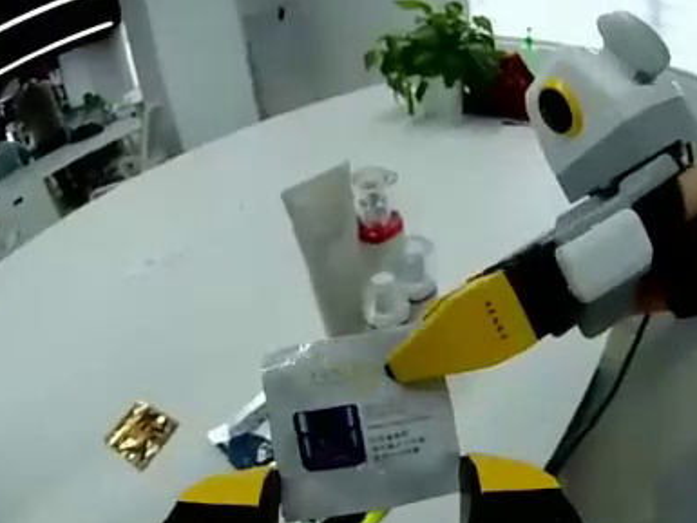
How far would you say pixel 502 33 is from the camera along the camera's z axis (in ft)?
6.579

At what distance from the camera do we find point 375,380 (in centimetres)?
12.4

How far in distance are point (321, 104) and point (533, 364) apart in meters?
1.288

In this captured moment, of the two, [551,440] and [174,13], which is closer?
[551,440]

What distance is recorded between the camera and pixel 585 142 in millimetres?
144

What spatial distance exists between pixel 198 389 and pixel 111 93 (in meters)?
5.327

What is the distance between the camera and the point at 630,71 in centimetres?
12.0

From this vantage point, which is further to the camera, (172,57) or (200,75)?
(200,75)

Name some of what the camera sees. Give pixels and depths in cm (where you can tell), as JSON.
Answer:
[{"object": "bottles", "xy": [390, 272]}, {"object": "desk", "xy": [122, 304], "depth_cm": 49.4}, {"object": "white sachet", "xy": [357, 427], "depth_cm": 11.9}, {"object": "small gold packet", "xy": [142, 435], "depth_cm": 31.0}, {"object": "white tube", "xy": [324, 236], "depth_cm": 27.4}]

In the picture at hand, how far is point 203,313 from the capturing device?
1.481 feet

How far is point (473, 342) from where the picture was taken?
116 millimetres

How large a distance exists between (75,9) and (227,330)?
5709 mm

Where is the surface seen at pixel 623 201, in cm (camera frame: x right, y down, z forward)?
(9.5, -2.2, 10.7)

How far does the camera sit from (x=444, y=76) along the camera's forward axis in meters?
0.885

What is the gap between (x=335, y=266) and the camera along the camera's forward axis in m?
0.288

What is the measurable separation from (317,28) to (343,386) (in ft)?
11.107

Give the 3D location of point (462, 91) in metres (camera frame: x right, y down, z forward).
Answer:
(0.324, -0.491, 0.992)

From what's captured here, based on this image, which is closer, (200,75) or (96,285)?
(96,285)
